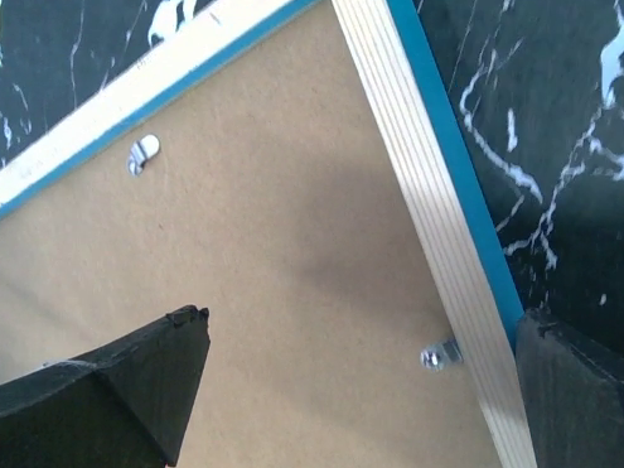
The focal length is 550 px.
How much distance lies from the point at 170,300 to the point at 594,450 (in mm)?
185

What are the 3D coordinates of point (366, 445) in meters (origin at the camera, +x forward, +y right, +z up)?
(0.193, 0.020, -0.076)

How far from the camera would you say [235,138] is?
0.202 meters

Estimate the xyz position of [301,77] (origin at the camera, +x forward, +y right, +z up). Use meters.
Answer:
(0.182, -0.003, 0.051)

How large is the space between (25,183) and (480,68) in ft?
0.731

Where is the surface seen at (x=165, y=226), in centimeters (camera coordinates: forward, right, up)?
(23.2, -5.8, 0.3)

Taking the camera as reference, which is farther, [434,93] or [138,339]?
[434,93]

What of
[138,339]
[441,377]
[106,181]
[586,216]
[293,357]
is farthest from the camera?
[106,181]

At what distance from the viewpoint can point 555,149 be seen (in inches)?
5.66

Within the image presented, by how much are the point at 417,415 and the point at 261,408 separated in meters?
0.069

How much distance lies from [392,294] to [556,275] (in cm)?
5.2

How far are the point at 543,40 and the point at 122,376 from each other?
0.130 metres

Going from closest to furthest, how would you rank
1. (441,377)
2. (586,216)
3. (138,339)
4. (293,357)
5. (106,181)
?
(138,339) → (586,216) → (441,377) → (293,357) → (106,181)

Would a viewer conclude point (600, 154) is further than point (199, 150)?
No

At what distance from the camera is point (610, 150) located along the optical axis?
0.136 m

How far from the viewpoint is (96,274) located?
265mm

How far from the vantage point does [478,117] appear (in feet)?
0.509

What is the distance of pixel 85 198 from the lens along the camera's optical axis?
26.0 cm

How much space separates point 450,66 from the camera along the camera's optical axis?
0.158 meters

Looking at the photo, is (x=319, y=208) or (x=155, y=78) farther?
(x=155, y=78)

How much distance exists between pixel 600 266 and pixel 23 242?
275 mm

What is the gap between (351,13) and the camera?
0.160 m

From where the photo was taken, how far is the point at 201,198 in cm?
21.7
